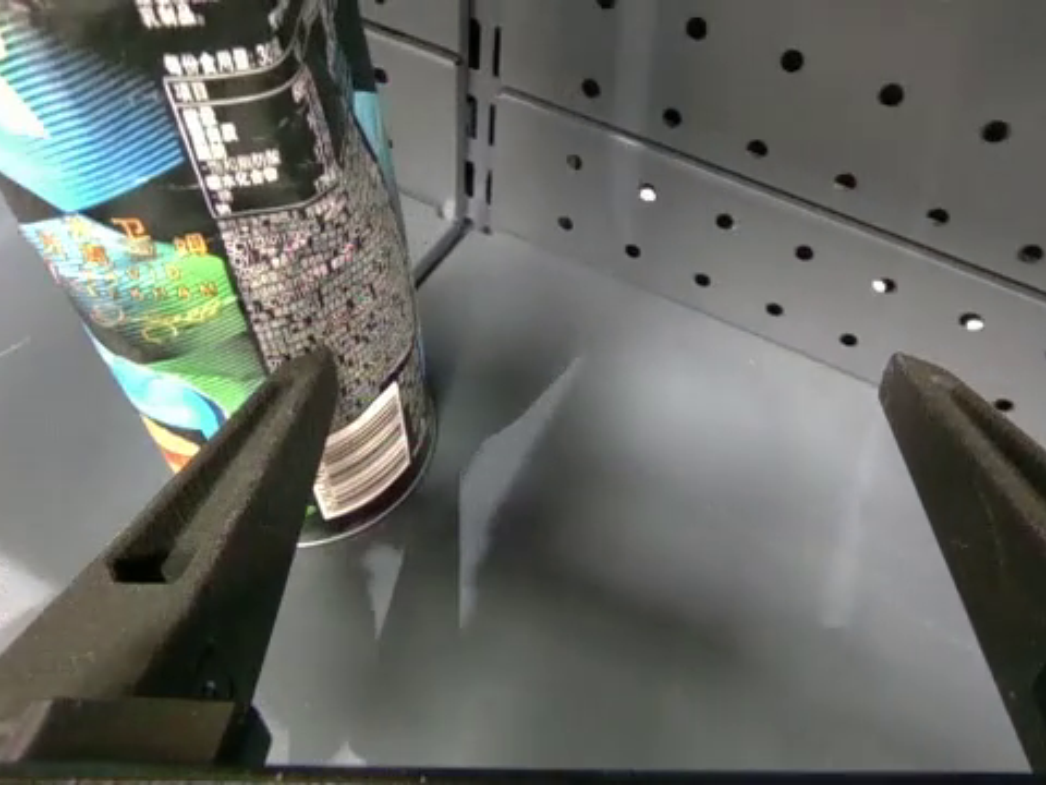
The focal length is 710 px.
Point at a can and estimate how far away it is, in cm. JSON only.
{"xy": [166, 121], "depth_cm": 10.1}
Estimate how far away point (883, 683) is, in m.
0.18
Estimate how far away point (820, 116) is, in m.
0.17
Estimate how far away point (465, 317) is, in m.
0.23
